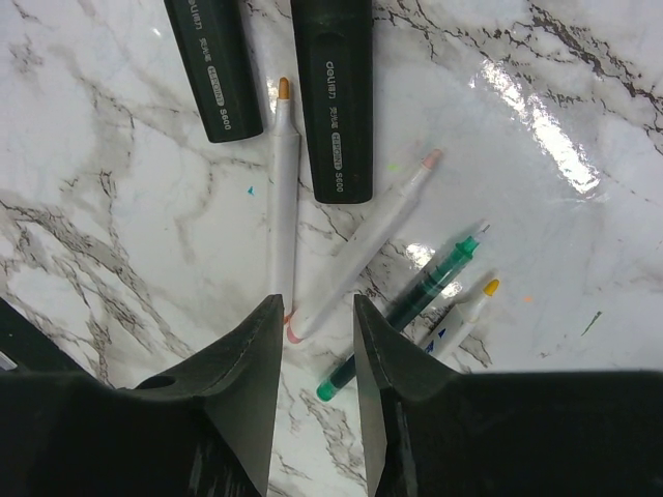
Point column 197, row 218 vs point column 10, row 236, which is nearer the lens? point column 197, row 218
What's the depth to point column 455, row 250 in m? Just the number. 0.170
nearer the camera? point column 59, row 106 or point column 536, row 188 point column 536, row 188
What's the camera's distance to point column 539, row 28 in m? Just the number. 0.134
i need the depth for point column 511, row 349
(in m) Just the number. 0.187
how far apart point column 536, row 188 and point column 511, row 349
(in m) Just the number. 0.077
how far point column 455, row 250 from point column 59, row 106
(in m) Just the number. 0.188
